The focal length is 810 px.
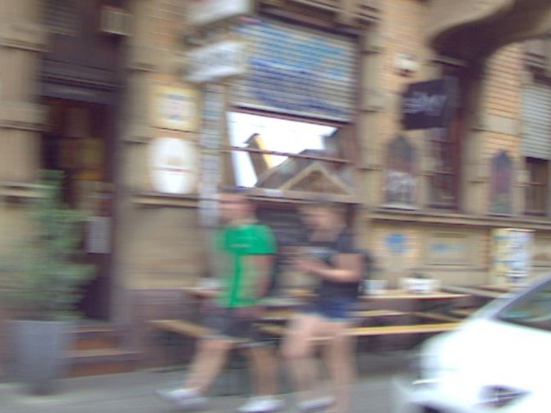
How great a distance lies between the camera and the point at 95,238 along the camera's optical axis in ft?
26.7

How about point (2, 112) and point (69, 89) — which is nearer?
point (2, 112)

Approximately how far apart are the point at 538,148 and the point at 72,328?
860 cm

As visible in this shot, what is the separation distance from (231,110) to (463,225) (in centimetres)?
409

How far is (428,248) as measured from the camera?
11.1 meters

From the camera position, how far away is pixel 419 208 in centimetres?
1064

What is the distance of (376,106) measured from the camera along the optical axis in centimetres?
1028

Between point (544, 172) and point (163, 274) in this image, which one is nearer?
point (163, 274)

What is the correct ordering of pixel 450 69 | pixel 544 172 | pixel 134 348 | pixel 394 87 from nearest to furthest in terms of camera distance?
pixel 134 348
pixel 394 87
pixel 450 69
pixel 544 172

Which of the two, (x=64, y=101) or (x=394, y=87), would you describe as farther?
(x=394, y=87)

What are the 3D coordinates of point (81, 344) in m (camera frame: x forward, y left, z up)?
(7.27, 1.80, -1.22)

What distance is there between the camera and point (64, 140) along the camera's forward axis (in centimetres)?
864

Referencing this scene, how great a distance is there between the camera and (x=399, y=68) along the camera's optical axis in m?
10.6

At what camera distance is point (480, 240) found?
467 inches

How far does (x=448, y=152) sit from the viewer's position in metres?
11.9

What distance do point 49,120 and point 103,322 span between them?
8.08 ft

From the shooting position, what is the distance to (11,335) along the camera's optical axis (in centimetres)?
614

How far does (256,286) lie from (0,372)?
230 centimetres

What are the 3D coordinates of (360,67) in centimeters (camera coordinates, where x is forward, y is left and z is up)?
(1012, -96, 158)

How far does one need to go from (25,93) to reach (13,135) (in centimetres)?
41

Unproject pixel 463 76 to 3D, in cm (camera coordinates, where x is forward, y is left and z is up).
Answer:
(1176, -248, 168)

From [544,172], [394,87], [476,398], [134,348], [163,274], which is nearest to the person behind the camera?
[476,398]

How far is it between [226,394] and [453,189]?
606 cm
